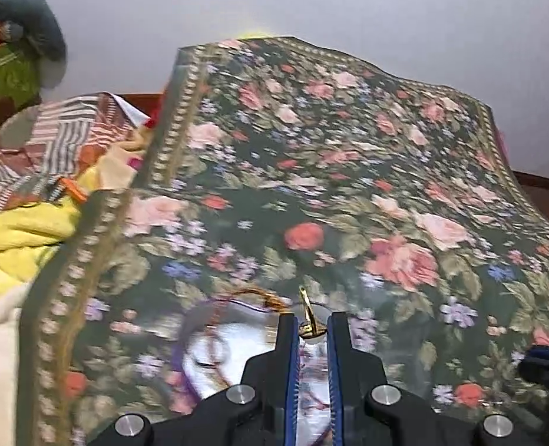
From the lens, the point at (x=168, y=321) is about 8.7 inches away.
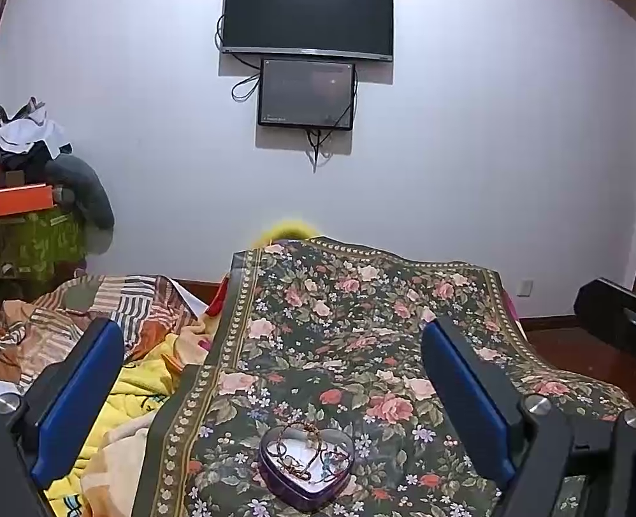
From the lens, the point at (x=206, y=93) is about 61.0 inches away.
